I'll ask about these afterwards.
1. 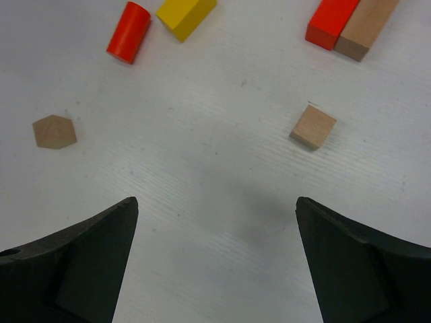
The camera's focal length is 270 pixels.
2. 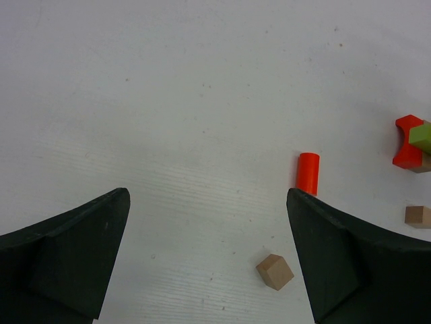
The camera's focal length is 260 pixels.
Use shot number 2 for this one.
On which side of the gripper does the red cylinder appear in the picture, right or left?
right
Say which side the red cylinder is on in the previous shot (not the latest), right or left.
left
